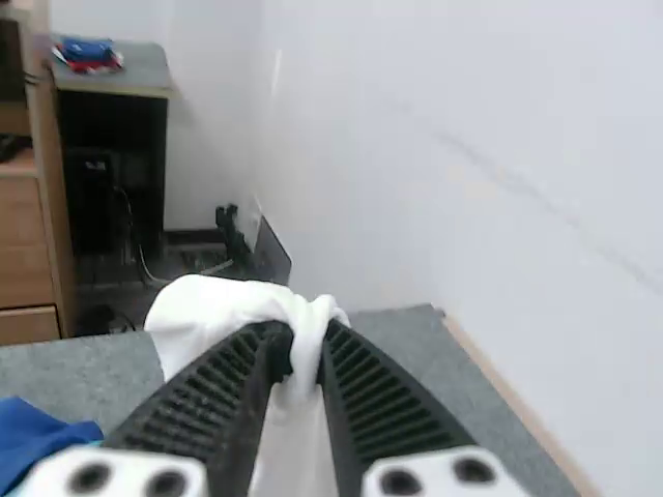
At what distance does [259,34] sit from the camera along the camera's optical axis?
1.429 m

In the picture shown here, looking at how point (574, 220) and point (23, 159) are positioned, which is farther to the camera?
point (23, 159)

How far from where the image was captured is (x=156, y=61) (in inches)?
55.03

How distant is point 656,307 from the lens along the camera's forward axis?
428 millimetres

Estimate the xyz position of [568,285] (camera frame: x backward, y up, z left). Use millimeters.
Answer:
(-509, -46, -262)

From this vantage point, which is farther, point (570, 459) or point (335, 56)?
point (335, 56)

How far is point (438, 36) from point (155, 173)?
3.587 ft

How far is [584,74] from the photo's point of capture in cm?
48.2

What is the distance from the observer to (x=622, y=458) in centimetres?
46.1

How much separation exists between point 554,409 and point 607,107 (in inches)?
12.88

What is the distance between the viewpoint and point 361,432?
86 millimetres

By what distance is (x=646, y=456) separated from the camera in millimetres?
439

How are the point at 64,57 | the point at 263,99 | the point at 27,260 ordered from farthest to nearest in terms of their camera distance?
the point at 263,99 → the point at 64,57 → the point at 27,260

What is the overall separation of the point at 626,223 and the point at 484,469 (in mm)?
461

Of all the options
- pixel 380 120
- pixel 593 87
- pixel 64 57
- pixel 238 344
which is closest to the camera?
pixel 238 344

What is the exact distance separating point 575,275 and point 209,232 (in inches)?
55.17

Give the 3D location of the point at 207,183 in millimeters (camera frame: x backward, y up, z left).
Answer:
(-1627, 204, 407)

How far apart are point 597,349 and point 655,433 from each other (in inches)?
3.47

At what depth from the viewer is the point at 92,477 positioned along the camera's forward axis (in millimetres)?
71

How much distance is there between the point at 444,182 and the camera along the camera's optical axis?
684 millimetres

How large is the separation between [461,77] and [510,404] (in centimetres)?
42.8

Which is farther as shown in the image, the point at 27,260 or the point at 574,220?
the point at 27,260

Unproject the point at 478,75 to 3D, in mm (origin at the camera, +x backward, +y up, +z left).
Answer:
(-618, 220, -200)
